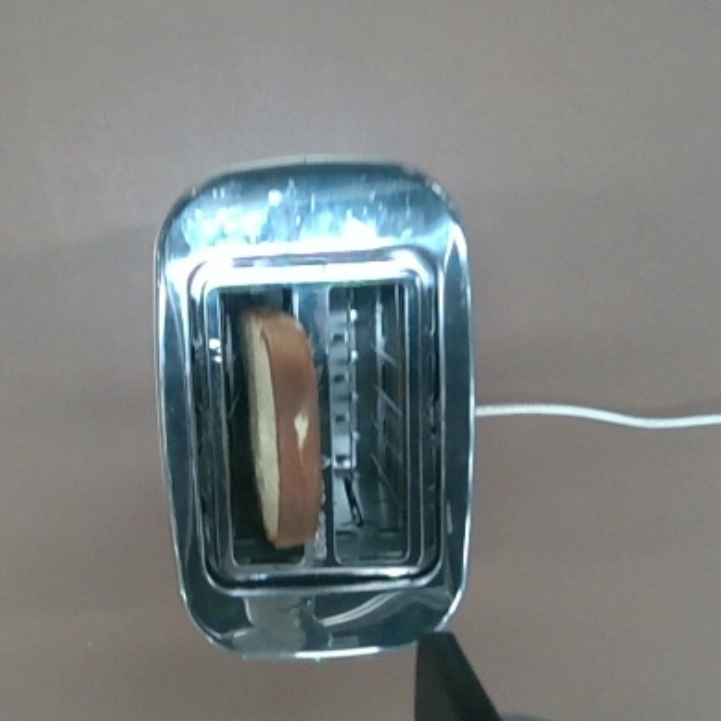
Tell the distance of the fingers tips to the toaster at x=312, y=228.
21.8 centimetres
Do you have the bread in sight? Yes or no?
yes
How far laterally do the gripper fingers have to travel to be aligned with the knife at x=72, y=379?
not found
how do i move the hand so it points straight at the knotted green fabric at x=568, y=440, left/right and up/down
not in the image
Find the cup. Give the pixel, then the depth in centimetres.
no cup in view
